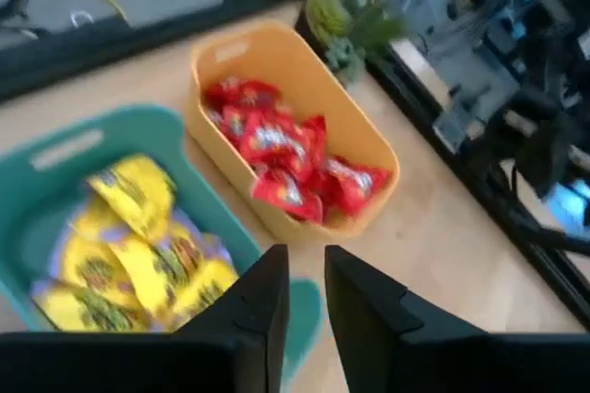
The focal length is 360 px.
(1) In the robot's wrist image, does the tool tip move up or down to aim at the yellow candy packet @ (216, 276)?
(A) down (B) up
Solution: (A) down
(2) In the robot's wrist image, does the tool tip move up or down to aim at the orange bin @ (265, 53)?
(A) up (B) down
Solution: (A) up
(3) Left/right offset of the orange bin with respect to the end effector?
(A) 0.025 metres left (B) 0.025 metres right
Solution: (A) 0.025 metres left
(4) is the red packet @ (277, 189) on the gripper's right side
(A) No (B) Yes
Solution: (A) No
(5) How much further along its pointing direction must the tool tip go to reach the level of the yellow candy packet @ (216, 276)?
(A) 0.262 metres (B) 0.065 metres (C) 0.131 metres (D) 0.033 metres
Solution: (C) 0.131 metres
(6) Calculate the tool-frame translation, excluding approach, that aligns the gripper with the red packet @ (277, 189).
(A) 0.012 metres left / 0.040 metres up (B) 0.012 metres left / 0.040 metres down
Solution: (B) 0.012 metres left / 0.040 metres down
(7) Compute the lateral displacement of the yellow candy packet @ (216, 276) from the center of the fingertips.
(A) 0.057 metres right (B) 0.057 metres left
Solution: (B) 0.057 metres left
